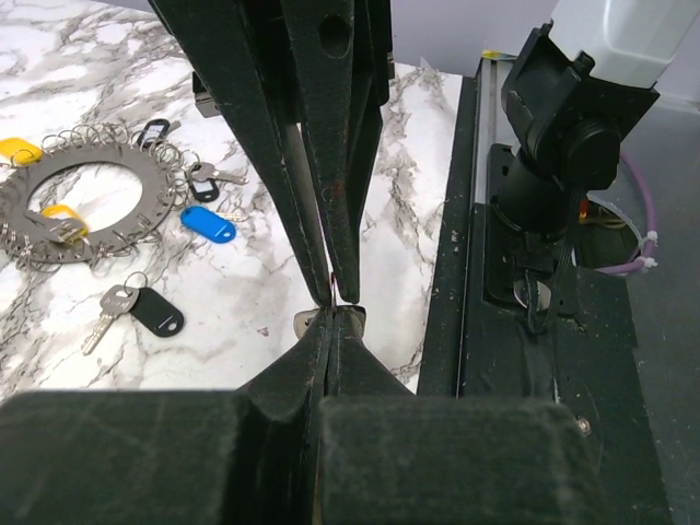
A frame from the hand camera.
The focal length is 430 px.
Query: Figure out whether the spot at pixel (14, 187) or the spot at pixel (584, 55) is nearer the camera. Use a full sentence.
Result: Of the spot at pixel (584, 55) and the spot at pixel (14, 187), the shallower in depth is the spot at pixel (584, 55).
Query: Camera distance of the spot at pixel (109, 38)? Use a full sentence.
Result: The camera is separated from the spot at pixel (109, 38) by 0.514 metres.
Query: What's the as-the-crow-flies distance from the spot at pixel (595, 406) to the spot at pixel (253, 364)? Use a full sentence.
Result: The estimated distance from the spot at pixel (253, 364) to the spot at pixel (595, 406) is 0.225 metres.
Query: Which one is more distant from the lens: the spot at pixel (595, 406) or the spot at pixel (363, 182)? Use a full sentence.
Result: Between the spot at pixel (363, 182) and the spot at pixel (595, 406), the one that lies farther from the camera is the spot at pixel (595, 406).
Query: How far apart, point to point, are the spot at pixel (109, 38) and the spot at pixel (14, 187)? Use a full sentence.
Result: The actual distance between the spot at pixel (109, 38) and the spot at pixel (14, 187) is close to 0.270 metres.
